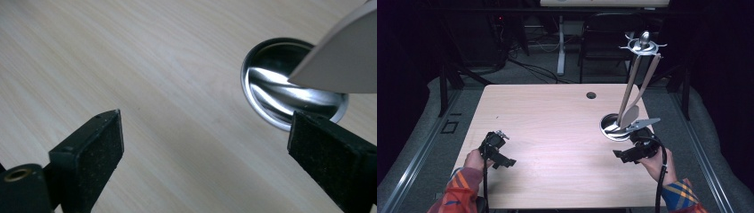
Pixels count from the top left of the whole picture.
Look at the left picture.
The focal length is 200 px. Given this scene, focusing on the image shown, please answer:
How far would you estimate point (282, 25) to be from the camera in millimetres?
308

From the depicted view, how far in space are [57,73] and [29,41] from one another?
2.95 inches

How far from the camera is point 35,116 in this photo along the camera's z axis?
24.6 centimetres

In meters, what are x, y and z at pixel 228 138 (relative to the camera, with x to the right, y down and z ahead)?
(0.049, 0.040, 0.242)

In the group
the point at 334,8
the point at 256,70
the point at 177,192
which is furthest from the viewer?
the point at 334,8

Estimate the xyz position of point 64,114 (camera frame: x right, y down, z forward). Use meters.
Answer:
(-0.158, 0.010, 0.248)

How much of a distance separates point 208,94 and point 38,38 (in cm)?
26.6

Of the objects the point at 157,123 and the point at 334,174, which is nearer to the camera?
the point at 334,174

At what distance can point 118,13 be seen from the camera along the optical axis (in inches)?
12.14

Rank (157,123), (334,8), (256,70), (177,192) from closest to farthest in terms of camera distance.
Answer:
(177,192), (157,123), (256,70), (334,8)

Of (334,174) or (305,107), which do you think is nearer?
(334,174)

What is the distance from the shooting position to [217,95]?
263 millimetres

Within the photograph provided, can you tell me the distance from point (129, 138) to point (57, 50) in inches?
6.78

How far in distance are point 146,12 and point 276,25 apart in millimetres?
208

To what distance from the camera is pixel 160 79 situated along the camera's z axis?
268 millimetres

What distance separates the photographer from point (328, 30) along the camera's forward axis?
0.308 m

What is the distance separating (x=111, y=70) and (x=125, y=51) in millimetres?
36

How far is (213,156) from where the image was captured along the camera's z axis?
23.4cm

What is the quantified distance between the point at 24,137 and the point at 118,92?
0.124 m

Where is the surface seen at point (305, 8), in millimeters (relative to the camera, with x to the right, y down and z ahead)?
(194, -163, 322)

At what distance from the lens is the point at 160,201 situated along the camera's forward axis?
0.708ft

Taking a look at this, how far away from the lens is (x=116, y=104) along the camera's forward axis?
0.254 meters

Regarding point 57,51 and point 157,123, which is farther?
point 57,51
